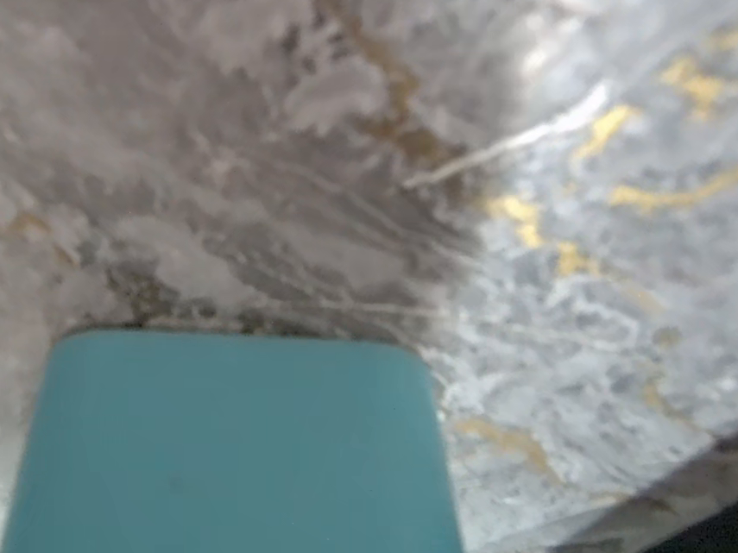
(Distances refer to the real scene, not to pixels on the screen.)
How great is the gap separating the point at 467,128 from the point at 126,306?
4.1cm

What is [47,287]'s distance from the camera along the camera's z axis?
0.195ft

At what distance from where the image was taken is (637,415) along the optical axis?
0.287ft

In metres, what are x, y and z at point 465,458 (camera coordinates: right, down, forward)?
(0.013, 0.025, 0.095)

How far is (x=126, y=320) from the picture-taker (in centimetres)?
6.5

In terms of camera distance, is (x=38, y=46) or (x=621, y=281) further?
(x=621, y=281)

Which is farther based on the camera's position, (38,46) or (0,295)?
(0,295)

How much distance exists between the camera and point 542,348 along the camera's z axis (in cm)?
7.5

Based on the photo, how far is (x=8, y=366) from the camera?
0.070 meters

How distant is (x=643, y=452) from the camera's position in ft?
0.315

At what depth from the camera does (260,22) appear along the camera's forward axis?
41 mm

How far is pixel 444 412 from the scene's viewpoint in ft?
0.278

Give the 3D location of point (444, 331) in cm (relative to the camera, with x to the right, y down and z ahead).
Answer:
(0.8, 0.6, 7.1)

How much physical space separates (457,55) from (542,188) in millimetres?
16

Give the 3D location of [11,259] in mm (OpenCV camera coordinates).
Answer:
(-38, -1, 56)

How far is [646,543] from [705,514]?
0.014m

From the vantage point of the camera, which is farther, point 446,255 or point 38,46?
point 446,255

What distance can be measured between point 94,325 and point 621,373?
64 millimetres

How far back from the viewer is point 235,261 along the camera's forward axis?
5.9cm

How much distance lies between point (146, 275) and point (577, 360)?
0.051 metres
